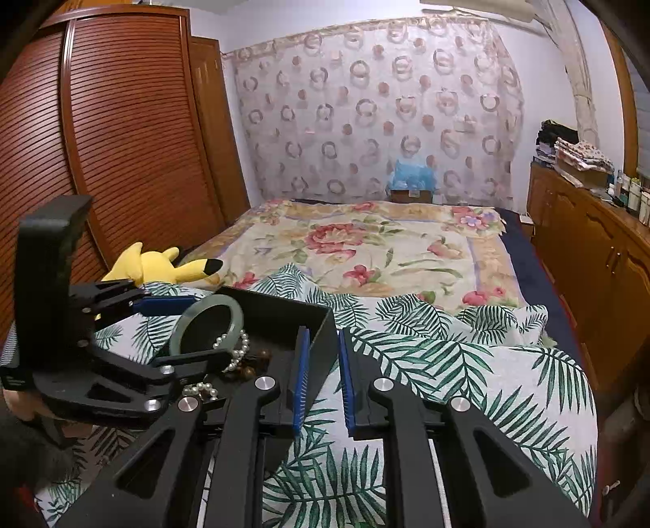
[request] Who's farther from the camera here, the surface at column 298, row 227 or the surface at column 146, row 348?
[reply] The surface at column 298, row 227
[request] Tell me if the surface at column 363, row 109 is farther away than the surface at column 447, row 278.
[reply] Yes
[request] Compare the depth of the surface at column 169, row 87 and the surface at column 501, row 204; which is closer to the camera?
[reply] The surface at column 169, row 87
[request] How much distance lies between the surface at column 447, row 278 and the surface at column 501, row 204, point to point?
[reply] Roughly 139.0 centimetres
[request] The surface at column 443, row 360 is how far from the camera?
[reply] Roughly 19.6 centimetres
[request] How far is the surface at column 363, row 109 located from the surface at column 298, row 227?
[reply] Roughly 114.1 centimetres
